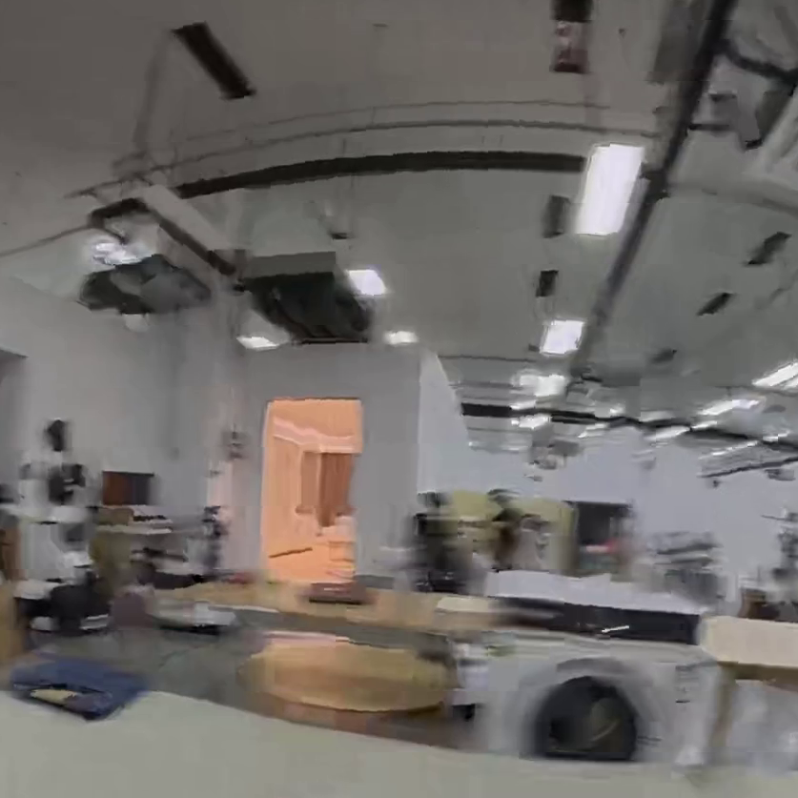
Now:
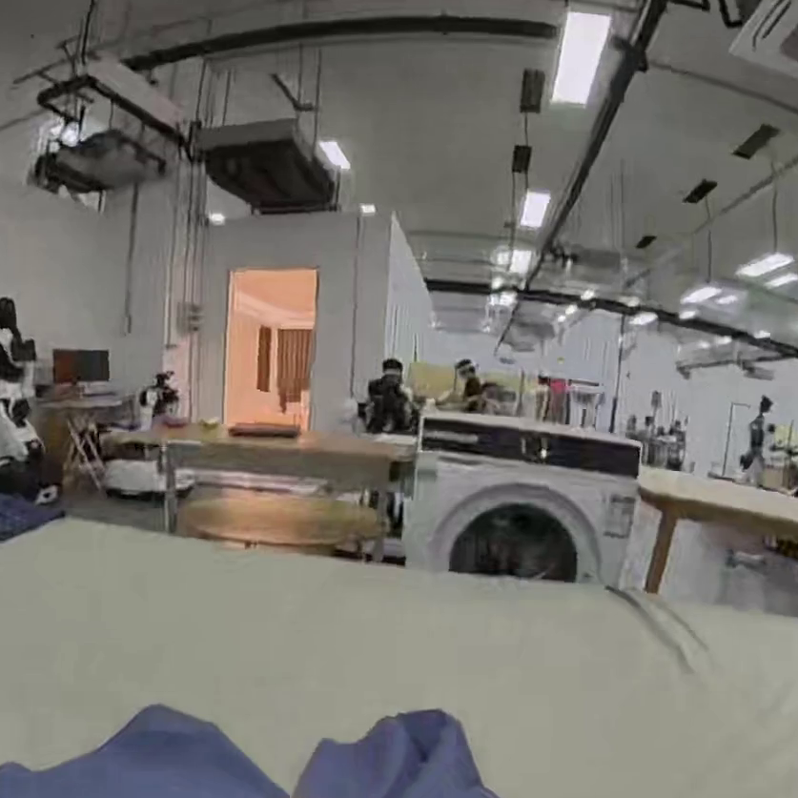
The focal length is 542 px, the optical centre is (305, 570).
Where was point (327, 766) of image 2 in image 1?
out of view
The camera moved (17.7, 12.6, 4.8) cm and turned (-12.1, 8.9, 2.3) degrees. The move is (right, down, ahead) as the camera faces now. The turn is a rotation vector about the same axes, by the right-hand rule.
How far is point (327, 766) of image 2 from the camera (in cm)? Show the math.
Same point in image 1: out of view, so can't triangulate
Depth: about 44.4 cm
